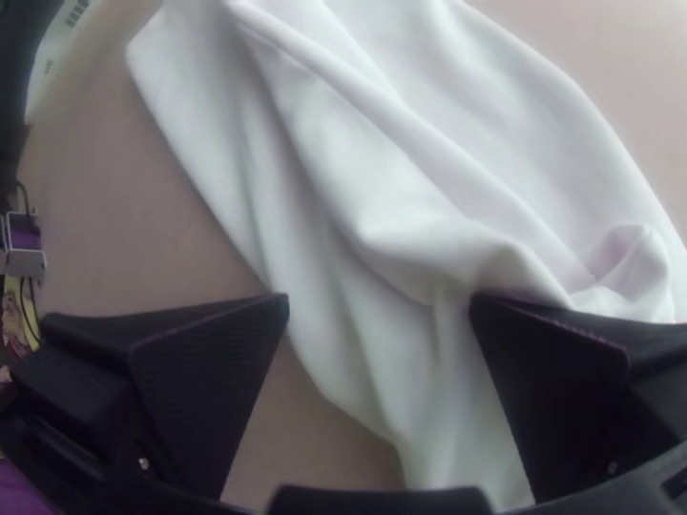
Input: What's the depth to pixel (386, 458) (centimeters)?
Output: The depth is 15.6 centimeters.
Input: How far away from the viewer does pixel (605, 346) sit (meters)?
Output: I'd estimate 0.044 meters.
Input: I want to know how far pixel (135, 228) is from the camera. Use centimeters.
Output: 21.3 centimeters.
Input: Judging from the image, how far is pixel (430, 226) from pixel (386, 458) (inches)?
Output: It comes to 5.2 inches.
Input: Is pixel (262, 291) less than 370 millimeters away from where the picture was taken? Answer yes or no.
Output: yes
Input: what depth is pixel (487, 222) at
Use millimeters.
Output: I'd estimate 112 millimeters.
